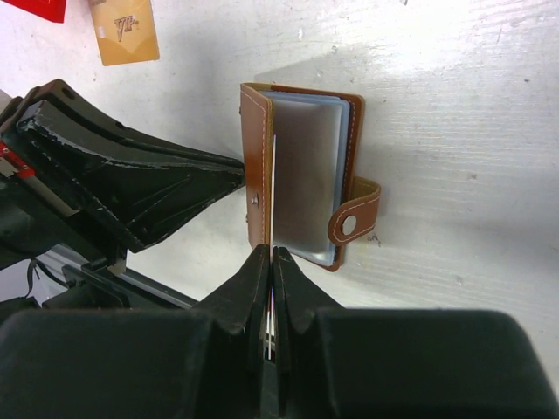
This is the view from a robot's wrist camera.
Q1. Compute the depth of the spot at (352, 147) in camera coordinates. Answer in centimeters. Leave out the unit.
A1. 17.4

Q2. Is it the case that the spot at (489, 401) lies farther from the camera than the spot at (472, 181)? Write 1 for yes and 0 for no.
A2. 0

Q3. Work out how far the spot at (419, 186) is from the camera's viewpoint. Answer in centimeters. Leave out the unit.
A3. 16.6

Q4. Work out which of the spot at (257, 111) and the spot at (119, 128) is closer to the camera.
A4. spot at (257, 111)

